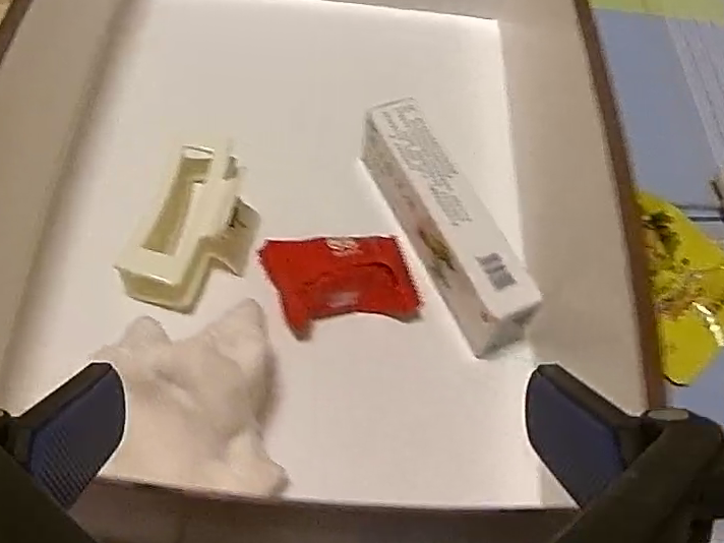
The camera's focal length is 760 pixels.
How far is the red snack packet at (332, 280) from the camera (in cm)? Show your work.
Real size: about 6.0 cm
Edge pixels: (277, 290), (406, 267)
Size in pixels = sqrt((406 - 277)^2 + (290 - 267)^2) = 131 px
Distance = focal length * real size / size in pixels = 760 * 6.0 / 131 = 34.8 cm
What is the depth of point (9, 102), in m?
0.291
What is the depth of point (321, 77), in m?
0.430
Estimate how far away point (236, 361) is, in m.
0.270
